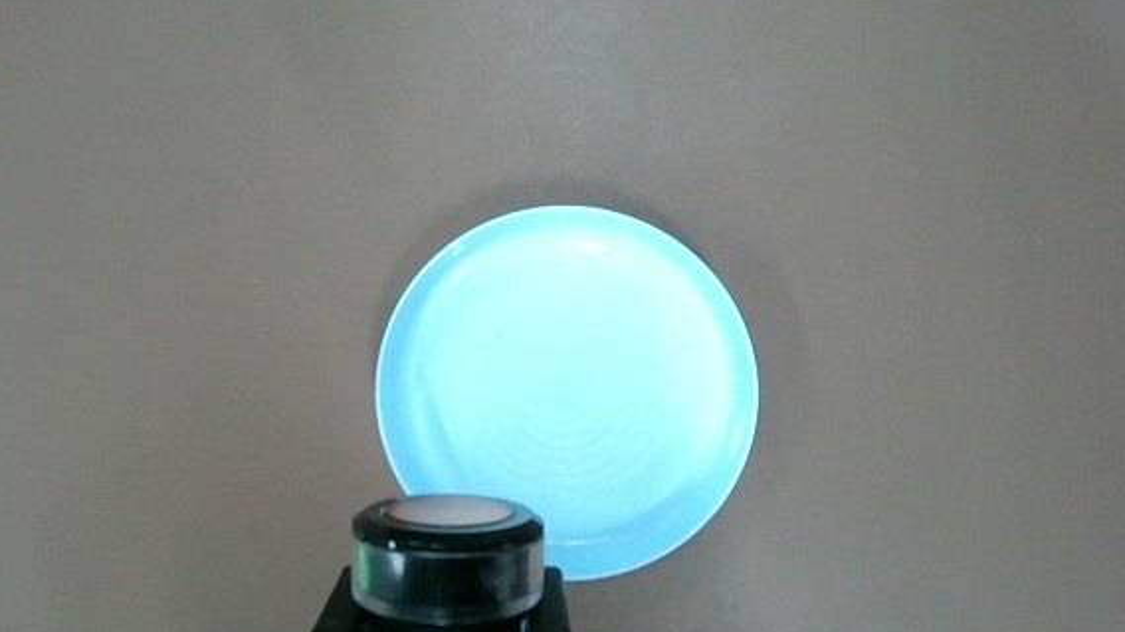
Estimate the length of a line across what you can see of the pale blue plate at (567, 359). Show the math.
True size ≈ 18.6 cm
Edges: (405, 294), (742, 471)
Apparent size = sqrt((742 - 405)^2 + (471 - 294)^2) = 381 px
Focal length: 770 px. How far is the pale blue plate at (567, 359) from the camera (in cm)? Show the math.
Depth = focal length * true size / apparent size = 770 * 18.6 / 381 = 37.6 cm
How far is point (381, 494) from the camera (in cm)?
40.9
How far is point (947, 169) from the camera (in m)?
0.363
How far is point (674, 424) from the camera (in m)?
0.382
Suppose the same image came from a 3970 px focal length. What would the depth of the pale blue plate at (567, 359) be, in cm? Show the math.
Depth = focal length * true size / apparent size = 3970 * 18.6 / 381 = 193.8 cm
